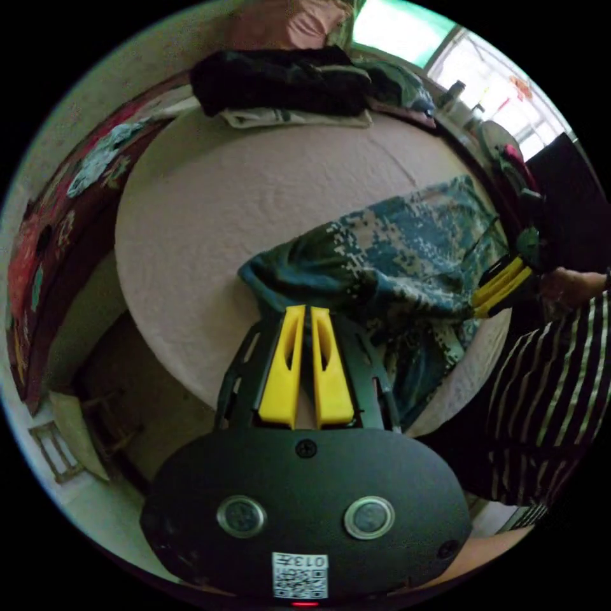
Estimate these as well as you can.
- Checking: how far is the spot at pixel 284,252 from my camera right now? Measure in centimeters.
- 14.8 centimetres.
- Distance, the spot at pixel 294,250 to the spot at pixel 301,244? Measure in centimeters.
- roughly 0.8 centimetres
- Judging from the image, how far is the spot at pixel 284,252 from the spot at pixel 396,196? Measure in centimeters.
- I get 17.6 centimetres.
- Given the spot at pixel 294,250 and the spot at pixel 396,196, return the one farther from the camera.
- The spot at pixel 396,196, it's more distant.
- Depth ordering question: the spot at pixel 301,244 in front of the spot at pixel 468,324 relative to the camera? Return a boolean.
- True
